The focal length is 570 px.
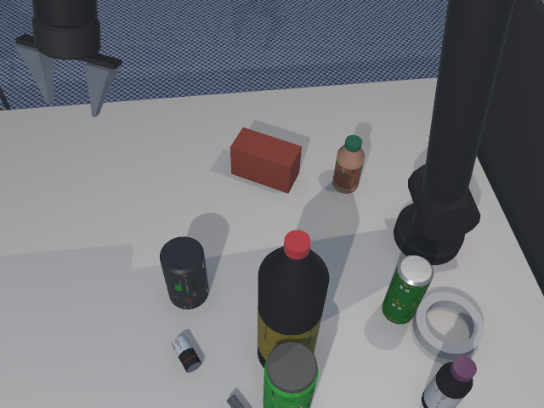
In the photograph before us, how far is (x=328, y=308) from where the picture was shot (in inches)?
36.53

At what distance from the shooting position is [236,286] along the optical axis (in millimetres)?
949

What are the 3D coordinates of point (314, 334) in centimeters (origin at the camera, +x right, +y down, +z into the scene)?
(5.8, 17.8, 76.9)

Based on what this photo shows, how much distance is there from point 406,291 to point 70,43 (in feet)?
1.822

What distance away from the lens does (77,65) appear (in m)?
2.425

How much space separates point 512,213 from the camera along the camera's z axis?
124.9 cm

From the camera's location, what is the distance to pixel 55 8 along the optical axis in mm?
575

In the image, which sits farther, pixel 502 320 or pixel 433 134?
pixel 502 320

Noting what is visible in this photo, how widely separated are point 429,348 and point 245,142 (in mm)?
478

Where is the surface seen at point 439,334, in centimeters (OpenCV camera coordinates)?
(26.8, 20.9, 90.6)

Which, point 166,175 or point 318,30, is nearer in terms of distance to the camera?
point 166,175

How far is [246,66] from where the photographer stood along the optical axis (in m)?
2.449

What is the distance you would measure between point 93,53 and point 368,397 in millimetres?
608

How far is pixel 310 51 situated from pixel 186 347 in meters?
1.917

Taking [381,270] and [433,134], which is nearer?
[433,134]

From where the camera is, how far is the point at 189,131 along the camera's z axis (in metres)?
1.164

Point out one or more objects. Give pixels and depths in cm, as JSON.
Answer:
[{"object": "can", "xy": [184, 272], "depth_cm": 82.6}, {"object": "jar", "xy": [290, 376], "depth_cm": 70.1}, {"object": "battery", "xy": [186, 354], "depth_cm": 84.9}, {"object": "bottle", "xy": [348, 165], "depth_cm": 101.1}]

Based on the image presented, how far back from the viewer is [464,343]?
34.31 inches
